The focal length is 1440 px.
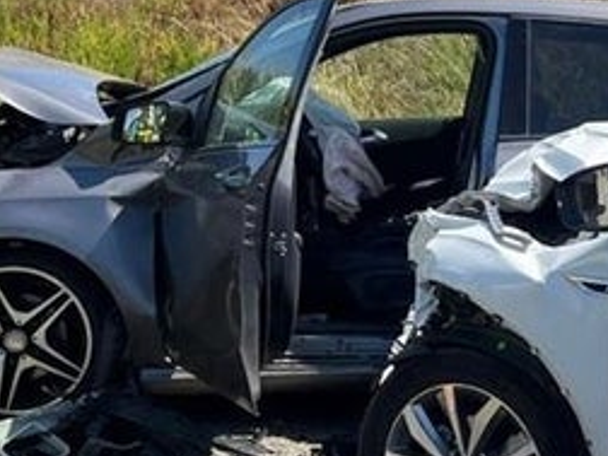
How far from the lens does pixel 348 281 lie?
533 centimetres

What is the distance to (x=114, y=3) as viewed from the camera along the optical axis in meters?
12.1

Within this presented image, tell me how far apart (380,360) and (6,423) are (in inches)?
49.9

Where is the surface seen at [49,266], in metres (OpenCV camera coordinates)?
(-0.90, 0.13, 5.29)

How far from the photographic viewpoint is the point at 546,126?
5.17 m

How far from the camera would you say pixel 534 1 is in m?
5.39

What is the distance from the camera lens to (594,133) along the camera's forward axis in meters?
4.28

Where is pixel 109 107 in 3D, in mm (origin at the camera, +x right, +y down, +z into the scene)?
(-775, -488, 5875)

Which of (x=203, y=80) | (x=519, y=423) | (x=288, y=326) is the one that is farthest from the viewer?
(x=203, y=80)

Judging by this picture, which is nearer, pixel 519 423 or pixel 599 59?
pixel 519 423

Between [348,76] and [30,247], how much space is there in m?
3.15

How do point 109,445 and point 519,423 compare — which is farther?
point 109,445

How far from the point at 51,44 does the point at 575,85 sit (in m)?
5.98

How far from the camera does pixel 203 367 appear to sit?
4.66m

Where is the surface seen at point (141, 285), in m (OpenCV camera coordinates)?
(-0.57, 0.20, 5.20)

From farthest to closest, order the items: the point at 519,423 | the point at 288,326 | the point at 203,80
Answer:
the point at 203,80 → the point at 288,326 → the point at 519,423

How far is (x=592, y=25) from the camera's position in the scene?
5.29 meters

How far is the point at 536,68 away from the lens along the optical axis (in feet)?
17.2

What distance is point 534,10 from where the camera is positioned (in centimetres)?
533

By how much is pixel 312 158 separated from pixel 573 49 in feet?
3.48

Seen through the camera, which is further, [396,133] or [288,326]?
[396,133]

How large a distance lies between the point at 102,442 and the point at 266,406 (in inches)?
30.6

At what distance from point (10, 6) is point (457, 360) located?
26.6 ft
